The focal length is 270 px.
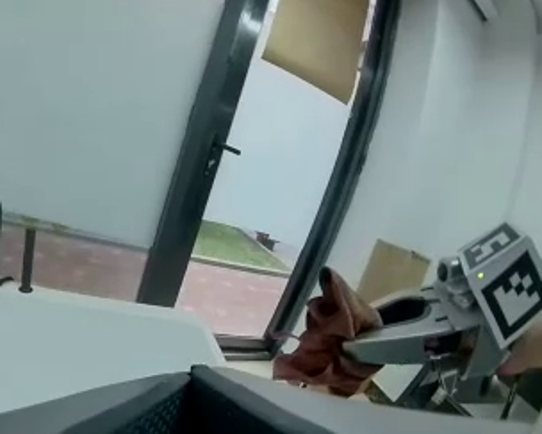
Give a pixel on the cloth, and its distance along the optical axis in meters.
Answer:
(325, 331), 0.249 meters

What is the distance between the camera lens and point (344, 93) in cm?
144.3

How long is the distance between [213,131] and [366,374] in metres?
1.080

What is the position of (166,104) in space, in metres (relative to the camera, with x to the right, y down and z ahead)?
(-0.409, -0.480, 1.028)

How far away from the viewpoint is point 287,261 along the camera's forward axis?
1552 mm

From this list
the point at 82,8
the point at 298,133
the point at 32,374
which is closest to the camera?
the point at 32,374

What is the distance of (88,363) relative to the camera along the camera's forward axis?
518 millimetres

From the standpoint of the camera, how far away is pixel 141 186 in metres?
1.056

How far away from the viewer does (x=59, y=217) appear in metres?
0.897

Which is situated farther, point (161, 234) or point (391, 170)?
point (391, 170)

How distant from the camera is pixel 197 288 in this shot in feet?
5.053

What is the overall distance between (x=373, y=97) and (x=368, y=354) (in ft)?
5.139

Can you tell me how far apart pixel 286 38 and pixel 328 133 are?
1.684ft

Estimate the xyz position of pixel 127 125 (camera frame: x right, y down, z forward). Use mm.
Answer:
(-560, -387, 966)

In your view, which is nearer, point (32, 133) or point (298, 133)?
point (32, 133)

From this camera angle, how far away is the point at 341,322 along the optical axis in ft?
0.799

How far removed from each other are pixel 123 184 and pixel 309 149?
0.921 m

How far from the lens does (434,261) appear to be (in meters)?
1.694
